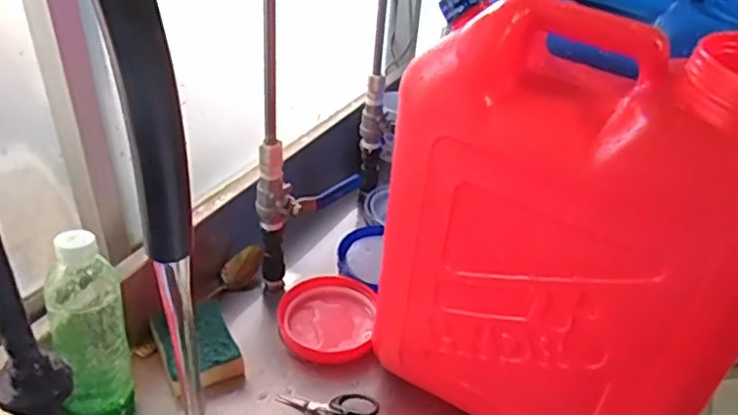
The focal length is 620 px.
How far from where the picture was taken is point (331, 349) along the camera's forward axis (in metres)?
0.70

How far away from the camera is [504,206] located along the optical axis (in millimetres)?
471

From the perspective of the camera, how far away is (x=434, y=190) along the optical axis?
50.6 centimetres

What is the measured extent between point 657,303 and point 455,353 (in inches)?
7.96

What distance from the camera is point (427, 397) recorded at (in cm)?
65.6

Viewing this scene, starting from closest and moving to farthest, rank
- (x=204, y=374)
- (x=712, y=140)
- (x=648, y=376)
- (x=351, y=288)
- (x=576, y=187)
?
(x=712, y=140) < (x=576, y=187) < (x=648, y=376) < (x=204, y=374) < (x=351, y=288)

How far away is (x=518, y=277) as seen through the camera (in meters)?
0.49

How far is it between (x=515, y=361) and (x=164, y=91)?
1.348ft

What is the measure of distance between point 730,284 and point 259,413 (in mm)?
460

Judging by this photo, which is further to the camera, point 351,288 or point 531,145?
point 351,288

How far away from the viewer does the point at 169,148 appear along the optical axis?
244mm

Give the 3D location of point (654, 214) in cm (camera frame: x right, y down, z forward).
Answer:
(19.9, 0.5, 41.8)

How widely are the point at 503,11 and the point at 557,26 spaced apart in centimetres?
4.7

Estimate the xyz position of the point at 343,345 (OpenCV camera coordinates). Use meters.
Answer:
(-0.029, 0.158, 0.706)

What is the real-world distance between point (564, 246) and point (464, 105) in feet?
0.43

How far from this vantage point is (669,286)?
0.43 meters

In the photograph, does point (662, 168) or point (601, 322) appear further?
point (601, 322)

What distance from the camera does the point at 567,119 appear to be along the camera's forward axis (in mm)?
456

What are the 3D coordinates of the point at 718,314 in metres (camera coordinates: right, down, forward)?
(0.257, 0.079, 0.436)

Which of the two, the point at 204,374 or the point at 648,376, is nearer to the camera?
the point at 648,376

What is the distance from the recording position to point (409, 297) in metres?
0.58

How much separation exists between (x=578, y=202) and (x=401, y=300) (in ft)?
0.70

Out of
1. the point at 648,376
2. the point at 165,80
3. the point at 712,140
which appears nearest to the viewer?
the point at 165,80
